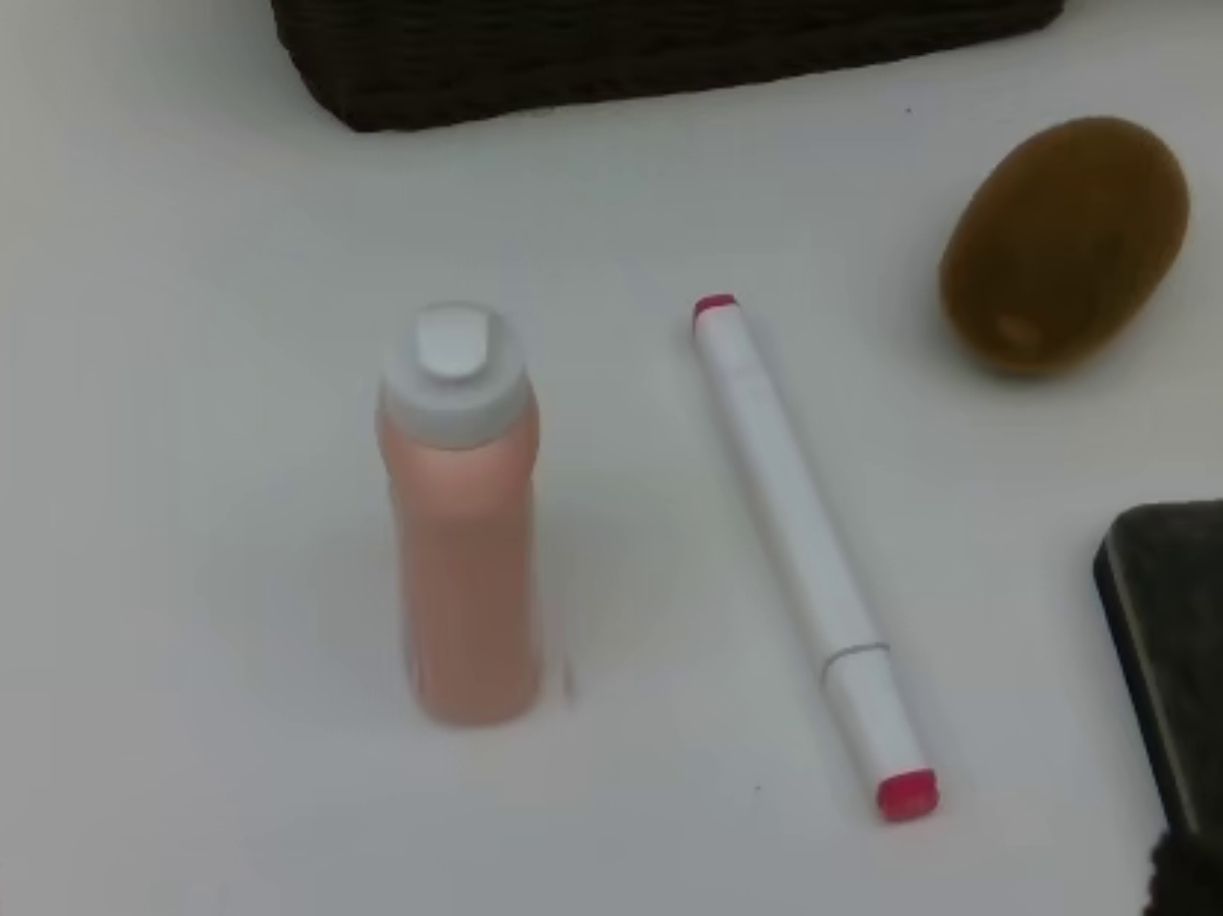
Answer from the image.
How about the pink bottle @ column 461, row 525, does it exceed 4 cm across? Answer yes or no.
no
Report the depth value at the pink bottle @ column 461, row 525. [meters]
0.367 m
